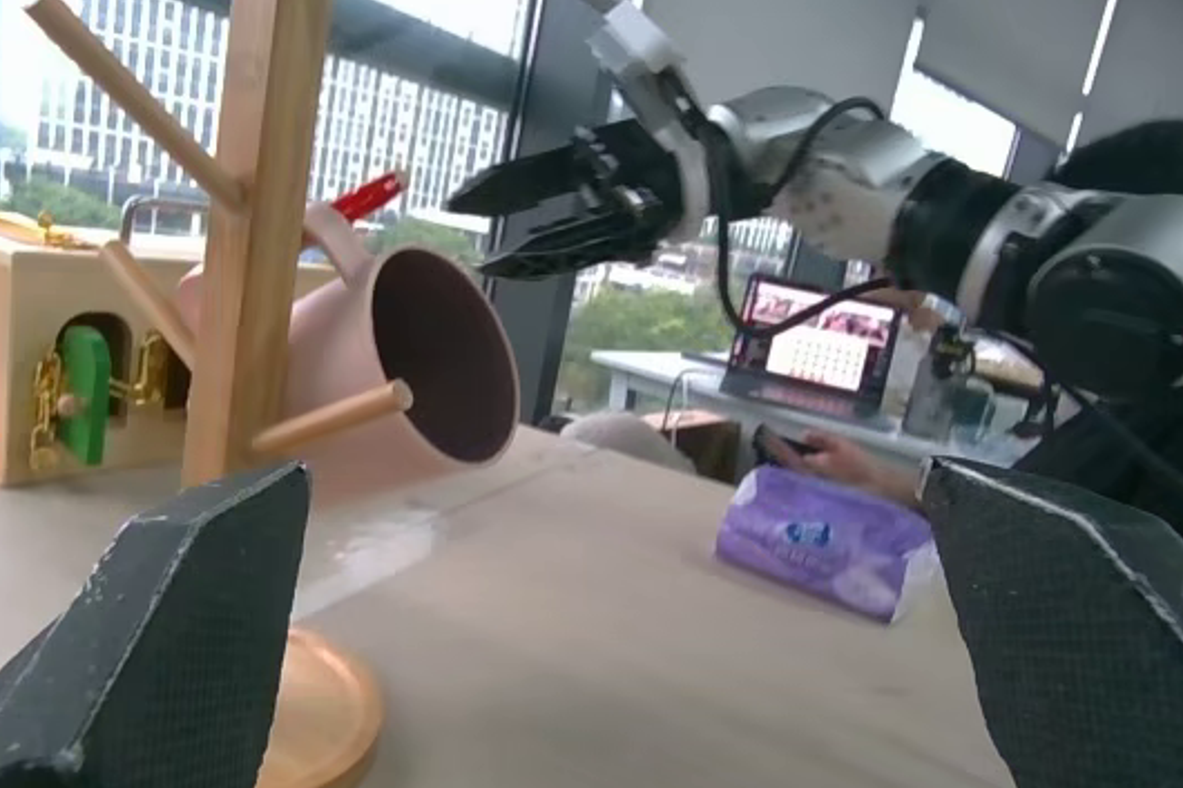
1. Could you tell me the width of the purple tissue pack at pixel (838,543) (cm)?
11.3 centimeters
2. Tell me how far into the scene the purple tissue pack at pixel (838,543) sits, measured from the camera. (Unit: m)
0.554 meters
